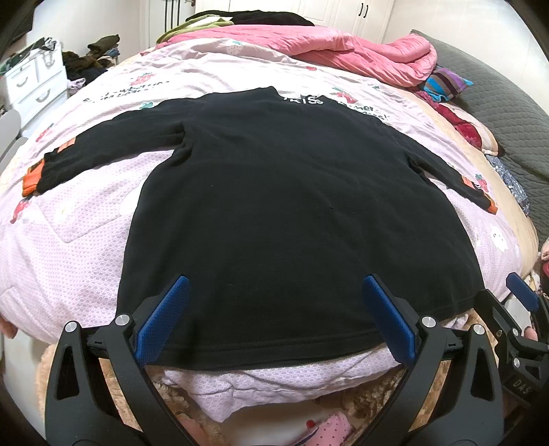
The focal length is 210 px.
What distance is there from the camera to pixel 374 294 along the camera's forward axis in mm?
94

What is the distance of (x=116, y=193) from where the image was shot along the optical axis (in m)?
0.185

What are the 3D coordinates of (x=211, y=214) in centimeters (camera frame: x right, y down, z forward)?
(-5.6, -0.3, 18.4)

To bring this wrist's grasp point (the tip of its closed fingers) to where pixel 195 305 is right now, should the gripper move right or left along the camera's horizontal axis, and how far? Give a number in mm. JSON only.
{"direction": "left", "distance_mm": 58}

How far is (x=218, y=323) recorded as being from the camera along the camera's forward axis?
0.137 metres

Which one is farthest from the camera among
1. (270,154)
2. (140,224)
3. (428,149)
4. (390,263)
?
(428,149)

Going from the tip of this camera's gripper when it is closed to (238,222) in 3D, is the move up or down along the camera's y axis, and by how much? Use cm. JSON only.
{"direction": "up", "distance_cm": 3.1}

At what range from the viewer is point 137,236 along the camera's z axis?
0.151 m

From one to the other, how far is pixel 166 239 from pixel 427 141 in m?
0.605

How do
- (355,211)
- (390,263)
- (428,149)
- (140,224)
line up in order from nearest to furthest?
1. (140,224)
2. (390,263)
3. (355,211)
4. (428,149)

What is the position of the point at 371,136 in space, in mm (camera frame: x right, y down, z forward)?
(182, -154, 347)

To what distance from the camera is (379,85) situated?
660mm

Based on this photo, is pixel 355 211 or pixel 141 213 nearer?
pixel 141 213

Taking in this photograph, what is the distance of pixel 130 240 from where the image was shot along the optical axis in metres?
0.149

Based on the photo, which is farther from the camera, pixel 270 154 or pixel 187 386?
pixel 270 154

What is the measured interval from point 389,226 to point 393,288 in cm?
7.5

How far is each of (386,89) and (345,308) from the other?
872mm

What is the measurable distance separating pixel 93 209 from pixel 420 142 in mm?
641

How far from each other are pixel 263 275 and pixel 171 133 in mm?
227

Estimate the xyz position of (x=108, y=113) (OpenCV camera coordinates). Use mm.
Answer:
(-331, -209, 286)

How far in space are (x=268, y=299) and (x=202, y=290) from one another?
0.050 metres

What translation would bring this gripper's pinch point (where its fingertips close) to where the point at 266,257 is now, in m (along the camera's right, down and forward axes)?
(-0.006, -0.002, 0.041)

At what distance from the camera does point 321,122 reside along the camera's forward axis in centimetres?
33.8

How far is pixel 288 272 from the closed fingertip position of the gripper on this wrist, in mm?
40

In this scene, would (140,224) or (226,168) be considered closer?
(140,224)

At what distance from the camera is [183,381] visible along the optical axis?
11.1cm

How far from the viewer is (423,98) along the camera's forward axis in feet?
3.072
